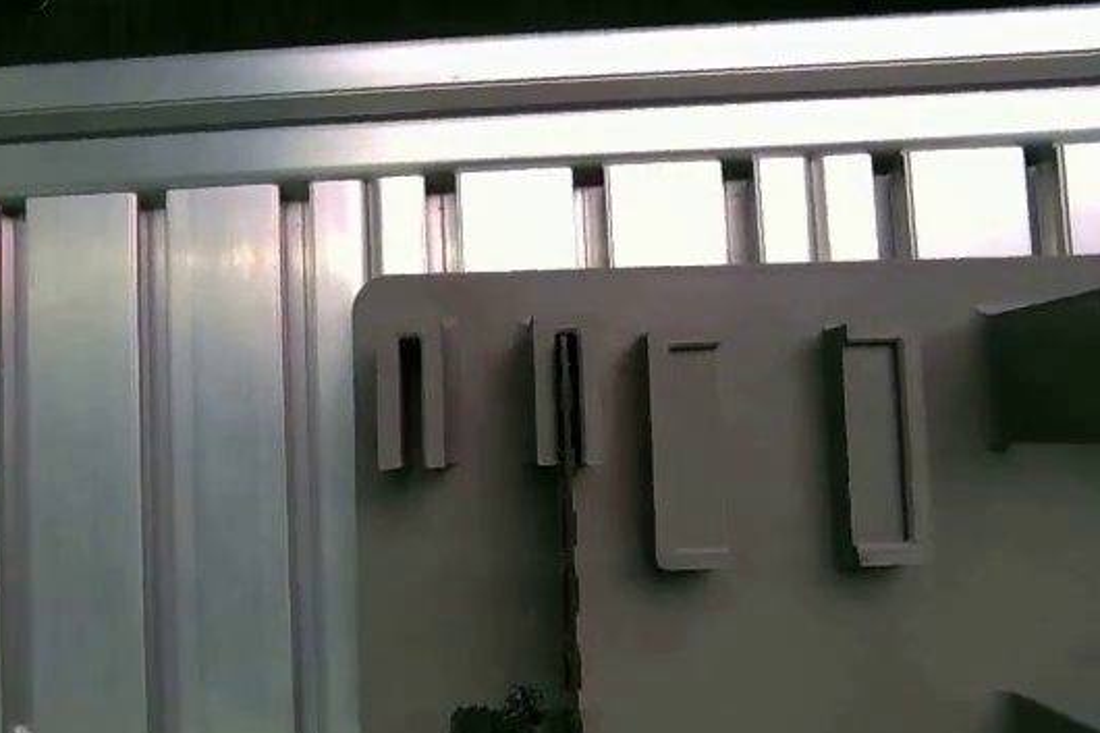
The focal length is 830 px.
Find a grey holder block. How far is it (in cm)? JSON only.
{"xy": [874, 370], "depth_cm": 19.7}
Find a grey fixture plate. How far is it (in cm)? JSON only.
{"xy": [808, 682], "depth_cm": 20.3}
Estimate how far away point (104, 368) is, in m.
0.221
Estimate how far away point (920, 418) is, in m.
0.194
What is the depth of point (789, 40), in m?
0.216
